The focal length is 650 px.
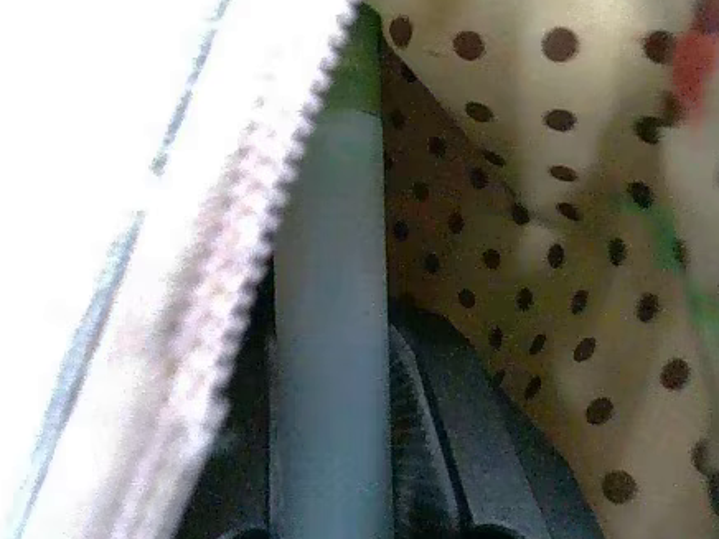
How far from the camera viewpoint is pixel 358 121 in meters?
0.073

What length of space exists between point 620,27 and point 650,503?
50mm

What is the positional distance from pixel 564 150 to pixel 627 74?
11 mm

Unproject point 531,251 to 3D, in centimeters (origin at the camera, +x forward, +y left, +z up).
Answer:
(8.6, -2.2, 0.2)

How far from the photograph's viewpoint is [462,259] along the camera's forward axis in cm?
9.2

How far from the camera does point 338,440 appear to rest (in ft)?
0.240

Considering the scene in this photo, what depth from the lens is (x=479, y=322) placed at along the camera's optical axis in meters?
0.092

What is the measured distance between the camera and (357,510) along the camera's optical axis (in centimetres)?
7.3

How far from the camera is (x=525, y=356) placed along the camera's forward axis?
0.281 feet

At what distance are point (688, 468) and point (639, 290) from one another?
0.020 m

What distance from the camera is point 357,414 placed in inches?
2.91

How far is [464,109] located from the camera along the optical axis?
0.079 metres

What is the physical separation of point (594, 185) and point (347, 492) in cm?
4.5

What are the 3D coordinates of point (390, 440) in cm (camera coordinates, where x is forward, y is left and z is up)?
(7.5, -0.3, -2.0)

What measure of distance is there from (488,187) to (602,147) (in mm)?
16

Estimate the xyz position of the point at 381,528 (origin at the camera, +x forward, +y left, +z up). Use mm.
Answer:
(74, -2, -29)

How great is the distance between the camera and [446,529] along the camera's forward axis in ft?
0.205
